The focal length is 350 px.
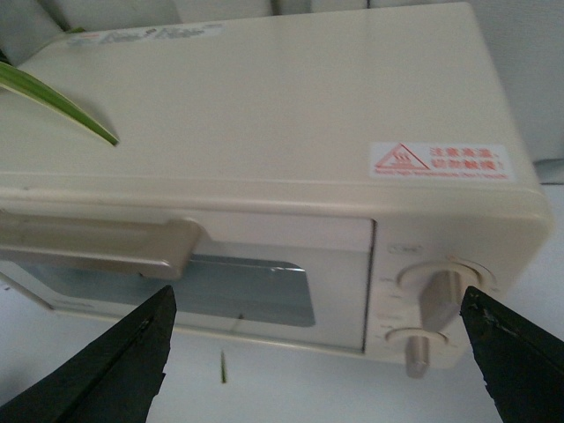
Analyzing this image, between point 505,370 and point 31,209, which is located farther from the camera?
point 31,209

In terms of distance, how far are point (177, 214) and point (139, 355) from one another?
0.09 metres

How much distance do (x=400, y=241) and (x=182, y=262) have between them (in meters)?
0.09

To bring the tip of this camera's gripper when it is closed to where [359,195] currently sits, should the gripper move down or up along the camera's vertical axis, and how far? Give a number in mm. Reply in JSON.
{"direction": "up", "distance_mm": 31}

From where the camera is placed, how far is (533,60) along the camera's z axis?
272 millimetres

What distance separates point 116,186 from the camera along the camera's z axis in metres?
0.17

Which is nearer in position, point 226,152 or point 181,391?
point 226,152

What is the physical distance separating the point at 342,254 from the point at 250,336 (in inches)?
5.93

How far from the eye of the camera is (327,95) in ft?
0.63

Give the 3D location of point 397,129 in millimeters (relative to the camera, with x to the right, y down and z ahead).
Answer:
(54, -40, 165)

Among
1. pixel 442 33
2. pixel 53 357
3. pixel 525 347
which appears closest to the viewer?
pixel 525 347

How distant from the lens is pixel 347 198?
0.14 meters

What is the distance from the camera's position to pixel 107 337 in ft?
0.25

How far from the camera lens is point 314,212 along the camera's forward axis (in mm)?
145

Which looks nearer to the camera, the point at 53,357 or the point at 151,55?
the point at 151,55

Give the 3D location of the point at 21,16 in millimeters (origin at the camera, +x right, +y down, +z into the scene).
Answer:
(-232, -177, 309)

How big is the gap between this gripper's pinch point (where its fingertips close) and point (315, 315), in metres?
0.14

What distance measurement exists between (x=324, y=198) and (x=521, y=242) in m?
0.08

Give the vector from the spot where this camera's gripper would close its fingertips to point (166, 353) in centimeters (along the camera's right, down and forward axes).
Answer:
(-3.9, 1.4, -0.8)

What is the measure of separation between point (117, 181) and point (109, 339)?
11.2 cm

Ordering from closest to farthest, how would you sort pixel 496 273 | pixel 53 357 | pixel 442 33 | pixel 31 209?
pixel 496 273 < pixel 31 209 < pixel 442 33 < pixel 53 357

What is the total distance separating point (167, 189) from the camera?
0.16 metres

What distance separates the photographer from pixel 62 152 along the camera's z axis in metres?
0.19

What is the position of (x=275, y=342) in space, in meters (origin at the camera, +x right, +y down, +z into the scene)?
(-0.006, 0.101, 0.278)

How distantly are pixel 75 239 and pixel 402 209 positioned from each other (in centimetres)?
14.9

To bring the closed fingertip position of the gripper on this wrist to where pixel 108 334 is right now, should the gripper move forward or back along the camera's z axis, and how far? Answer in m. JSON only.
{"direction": "back", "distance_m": 0.024}

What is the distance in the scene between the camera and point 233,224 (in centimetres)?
16.1
